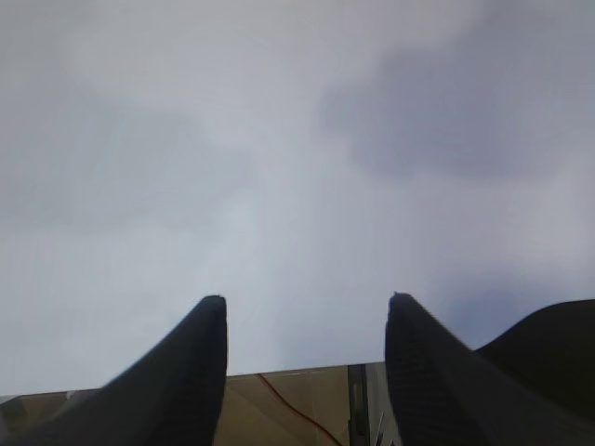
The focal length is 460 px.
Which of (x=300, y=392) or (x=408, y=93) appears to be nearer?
(x=408, y=93)

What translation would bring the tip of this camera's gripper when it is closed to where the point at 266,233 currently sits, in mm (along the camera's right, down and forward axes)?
(-19, -18, 127)

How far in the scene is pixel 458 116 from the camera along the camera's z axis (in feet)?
0.766

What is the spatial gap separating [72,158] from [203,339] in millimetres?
191

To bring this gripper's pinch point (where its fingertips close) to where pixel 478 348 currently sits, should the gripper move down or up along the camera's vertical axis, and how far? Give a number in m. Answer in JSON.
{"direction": "down", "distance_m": 0.045}

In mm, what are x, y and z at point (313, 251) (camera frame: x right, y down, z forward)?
(9, 24, 247)

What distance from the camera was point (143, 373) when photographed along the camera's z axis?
0.081 m

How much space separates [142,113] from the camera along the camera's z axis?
0.793 ft

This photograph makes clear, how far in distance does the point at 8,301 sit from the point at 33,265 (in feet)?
0.088

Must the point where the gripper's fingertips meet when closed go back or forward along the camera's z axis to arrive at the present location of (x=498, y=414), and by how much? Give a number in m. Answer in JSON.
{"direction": "back", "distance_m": 0.052}

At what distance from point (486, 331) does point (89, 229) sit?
223 mm

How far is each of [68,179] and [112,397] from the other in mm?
204

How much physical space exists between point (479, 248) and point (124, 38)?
215mm

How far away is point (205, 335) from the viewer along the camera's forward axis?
97 mm

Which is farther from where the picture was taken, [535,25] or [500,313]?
[500,313]

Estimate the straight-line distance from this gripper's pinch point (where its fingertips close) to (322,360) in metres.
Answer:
0.147

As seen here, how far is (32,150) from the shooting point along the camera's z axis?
0.813 ft

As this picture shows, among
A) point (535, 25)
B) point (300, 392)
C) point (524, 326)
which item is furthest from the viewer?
point (300, 392)

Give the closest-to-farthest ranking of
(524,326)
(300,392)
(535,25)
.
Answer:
(535,25), (524,326), (300,392)

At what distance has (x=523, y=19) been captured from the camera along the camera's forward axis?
0.226m

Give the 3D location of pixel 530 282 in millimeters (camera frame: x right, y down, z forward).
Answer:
(123, 39, 244)

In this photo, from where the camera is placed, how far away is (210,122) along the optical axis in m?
0.240

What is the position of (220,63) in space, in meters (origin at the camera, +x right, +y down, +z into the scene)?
(-0.040, -0.074, 0.236)

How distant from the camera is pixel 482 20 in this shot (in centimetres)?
22.7

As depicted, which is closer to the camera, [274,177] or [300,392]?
[274,177]

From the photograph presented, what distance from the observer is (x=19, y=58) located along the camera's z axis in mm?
241

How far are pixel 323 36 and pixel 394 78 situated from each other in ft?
0.138
